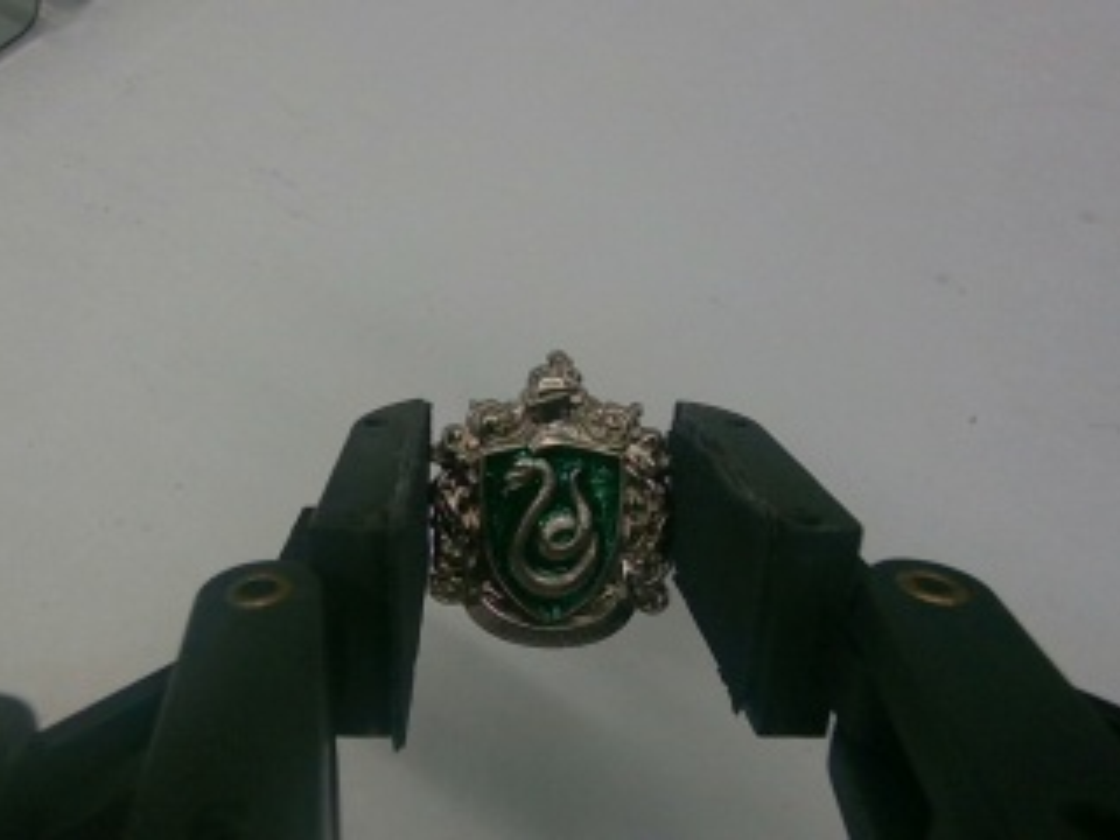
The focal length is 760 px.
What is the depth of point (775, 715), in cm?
7.6
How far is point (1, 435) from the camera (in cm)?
16.9
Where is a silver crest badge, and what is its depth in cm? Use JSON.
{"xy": [551, 481], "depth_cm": 8.5}
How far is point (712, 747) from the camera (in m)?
0.139
